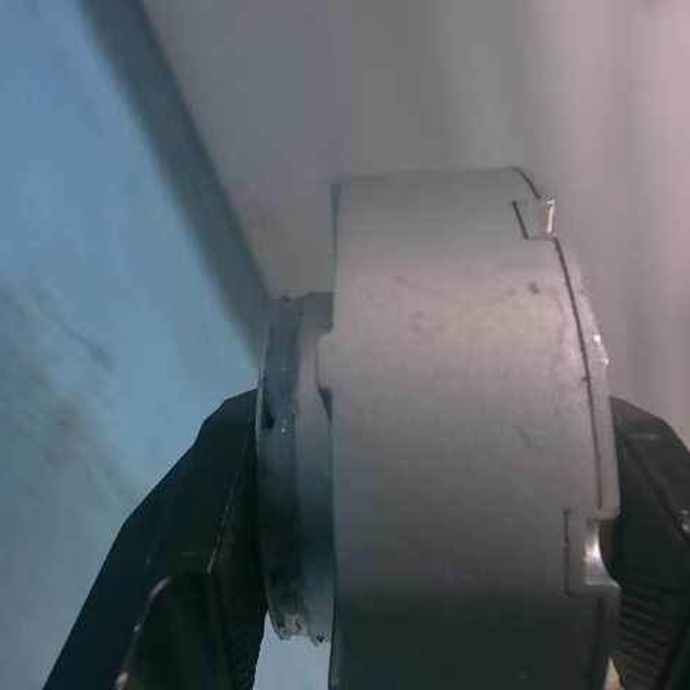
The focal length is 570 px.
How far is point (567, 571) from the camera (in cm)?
6.2
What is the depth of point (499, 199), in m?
0.09
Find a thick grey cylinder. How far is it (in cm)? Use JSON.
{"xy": [466, 430], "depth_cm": 6.5}
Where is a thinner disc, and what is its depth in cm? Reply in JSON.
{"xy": [285, 490], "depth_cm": 7.2}
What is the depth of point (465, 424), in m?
0.07
